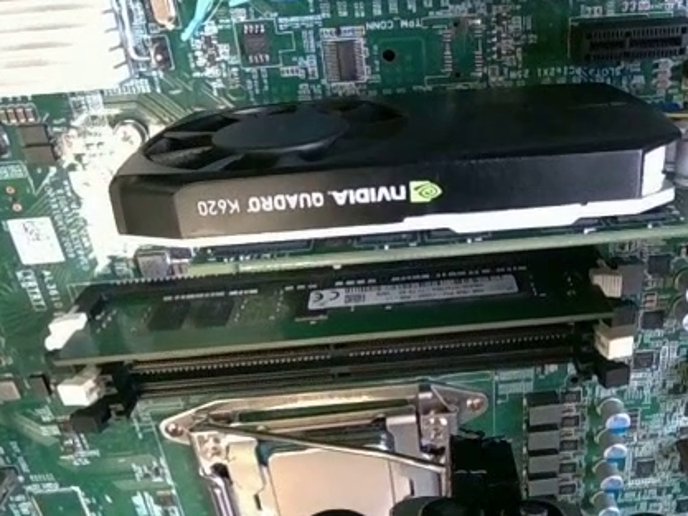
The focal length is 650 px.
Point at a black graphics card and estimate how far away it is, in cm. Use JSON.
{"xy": [548, 155], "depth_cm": 9.7}
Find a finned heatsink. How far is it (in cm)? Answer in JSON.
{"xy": [9, 12], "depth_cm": 13.8}
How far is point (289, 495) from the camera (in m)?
0.209
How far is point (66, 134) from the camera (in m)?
0.160
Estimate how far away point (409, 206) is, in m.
0.099
